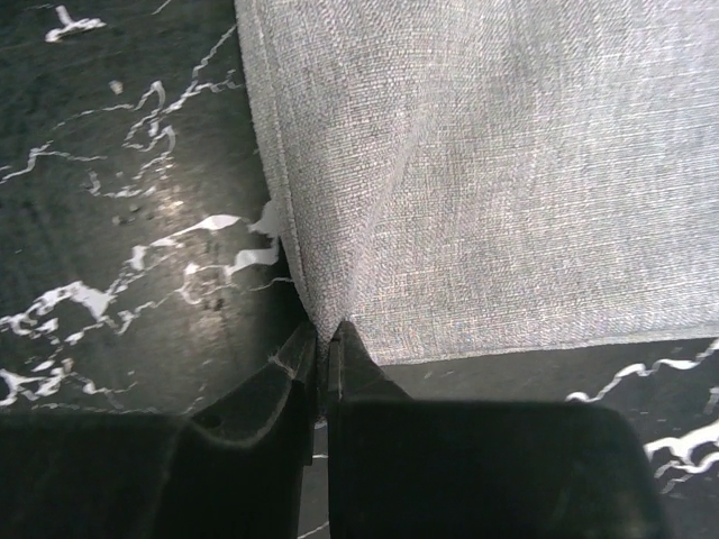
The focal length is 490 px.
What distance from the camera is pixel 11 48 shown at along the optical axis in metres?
0.14

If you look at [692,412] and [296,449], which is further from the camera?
[692,412]

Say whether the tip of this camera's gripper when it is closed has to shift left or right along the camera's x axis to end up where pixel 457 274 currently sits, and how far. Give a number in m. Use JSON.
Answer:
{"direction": "right", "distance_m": 0.043}

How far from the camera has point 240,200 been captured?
0.504 feet

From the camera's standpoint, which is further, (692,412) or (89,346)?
(692,412)

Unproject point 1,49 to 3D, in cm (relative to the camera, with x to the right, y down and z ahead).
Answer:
(-10.3, -6.3, 13.7)

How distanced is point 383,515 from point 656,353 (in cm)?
19.0

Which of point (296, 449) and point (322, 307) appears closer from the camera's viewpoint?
point (296, 449)

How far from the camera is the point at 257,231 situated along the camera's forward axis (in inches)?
6.15

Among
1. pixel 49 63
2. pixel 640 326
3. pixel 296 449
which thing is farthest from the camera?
pixel 640 326

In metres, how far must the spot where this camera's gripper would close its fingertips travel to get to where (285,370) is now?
0.05

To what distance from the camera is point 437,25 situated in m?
0.14

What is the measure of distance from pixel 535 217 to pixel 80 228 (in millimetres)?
145

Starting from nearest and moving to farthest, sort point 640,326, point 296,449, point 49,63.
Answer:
point 296,449 → point 49,63 → point 640,326

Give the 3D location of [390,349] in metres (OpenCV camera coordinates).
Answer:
(0.010, 0.027, 0.164)

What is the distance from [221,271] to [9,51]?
0.09 metres

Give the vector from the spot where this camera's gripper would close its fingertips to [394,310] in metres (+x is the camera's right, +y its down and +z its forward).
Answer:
(0.023, -0.006, 0.013)

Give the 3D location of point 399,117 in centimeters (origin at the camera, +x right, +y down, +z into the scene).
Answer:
(1.2, -4.6, 14.6)

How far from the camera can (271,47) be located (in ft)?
0.46

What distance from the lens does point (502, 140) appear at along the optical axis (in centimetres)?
15.4

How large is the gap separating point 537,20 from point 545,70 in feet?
0.05

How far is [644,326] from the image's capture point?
17.2cm

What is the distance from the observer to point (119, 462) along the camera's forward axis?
1.22 inches

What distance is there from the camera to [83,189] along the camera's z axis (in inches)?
5.79

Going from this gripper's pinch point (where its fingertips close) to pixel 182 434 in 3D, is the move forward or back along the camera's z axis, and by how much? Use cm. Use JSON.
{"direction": "back", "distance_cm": 11.3}

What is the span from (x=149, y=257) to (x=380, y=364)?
0.274 ft

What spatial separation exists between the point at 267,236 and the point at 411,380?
0.234 ft
